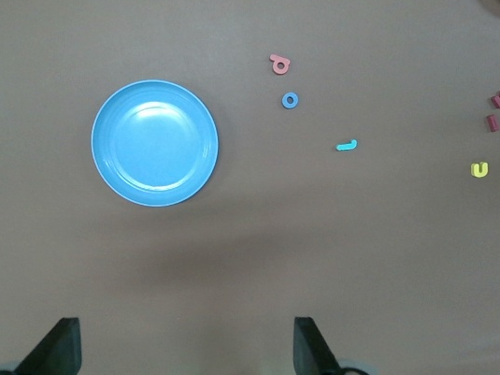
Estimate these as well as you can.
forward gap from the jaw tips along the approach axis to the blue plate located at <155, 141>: 17 inches
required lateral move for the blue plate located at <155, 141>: left
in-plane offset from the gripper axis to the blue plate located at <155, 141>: 3 inches left, 4 inches up
